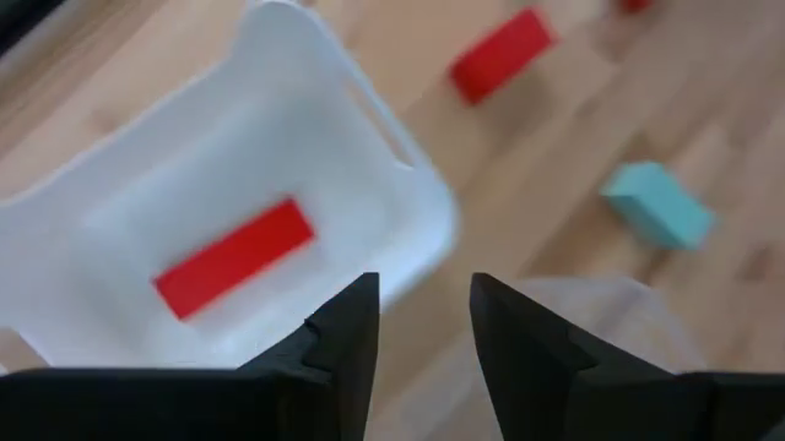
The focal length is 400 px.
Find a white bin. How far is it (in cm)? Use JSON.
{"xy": [279, 128], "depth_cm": 24.9}
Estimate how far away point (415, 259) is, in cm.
26.5
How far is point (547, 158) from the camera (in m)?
0.284
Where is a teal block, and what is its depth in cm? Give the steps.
Pixel: (664, 213)
Edges: (618, 169), (699, 245)
Apparent size = √((699 - 618)² + (245 - 169)²) = 111 px
True size ≈ 7.5 cm
Distance = focal length · true size / apparent size = 400 · 7.5 / 111 = 27.0 cm
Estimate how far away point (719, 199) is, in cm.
31.3
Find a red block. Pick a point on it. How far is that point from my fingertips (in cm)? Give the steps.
Where the fingertips would meet: pixel (432, 293), depth ≈ 11.0 cm
Red block: pixel (194, 282), depth ≈ 23.6 cm
Ahead = object depth - fingertip depth = 23.6 - 11.0 = 12.6 cm
Right of the fingertips ≈ -13.0 cm
Down from the fingertips ≈ 1.6 cm
Total distance = √(ahead² + right² + down²) = √(12.6² + (-13.0)² + 1.6²) = 18.2 cm
